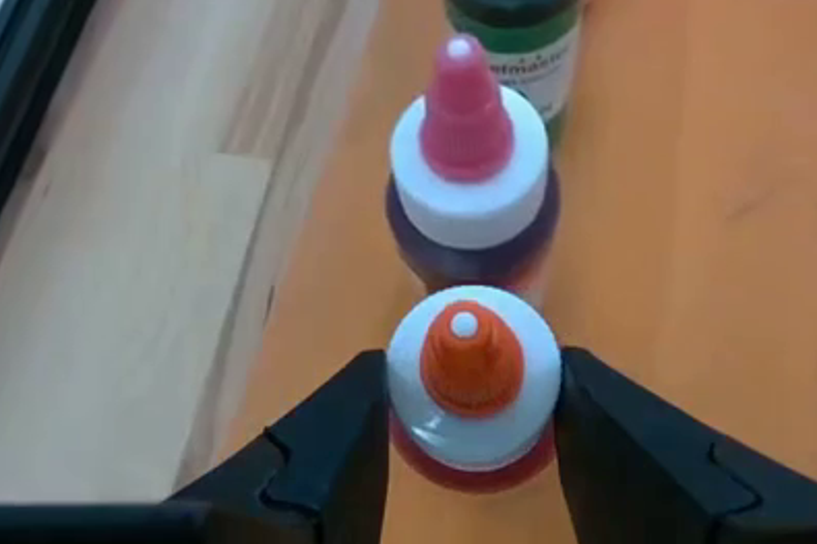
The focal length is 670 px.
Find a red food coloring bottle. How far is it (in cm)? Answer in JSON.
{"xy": [462, 369], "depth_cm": 9.1}
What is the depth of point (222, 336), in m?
0.207
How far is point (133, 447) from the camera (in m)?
0.199
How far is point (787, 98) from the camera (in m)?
0.211
